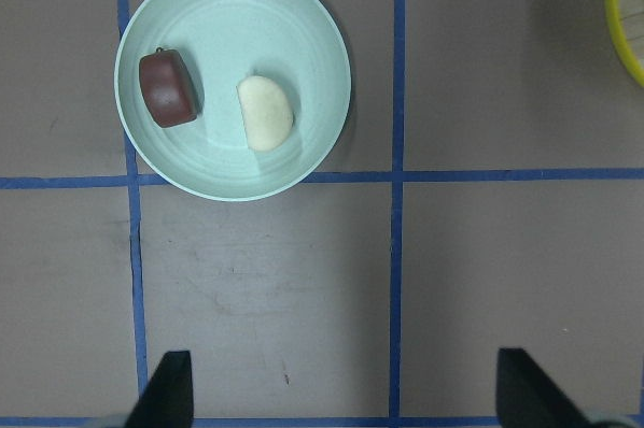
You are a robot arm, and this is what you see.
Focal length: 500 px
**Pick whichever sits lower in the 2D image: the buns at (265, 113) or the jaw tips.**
the jaw tips

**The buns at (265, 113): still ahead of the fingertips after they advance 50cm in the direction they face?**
no

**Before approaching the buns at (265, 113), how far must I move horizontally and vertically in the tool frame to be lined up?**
4.3cm left and 8.7cm up

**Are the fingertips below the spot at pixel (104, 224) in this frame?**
yes

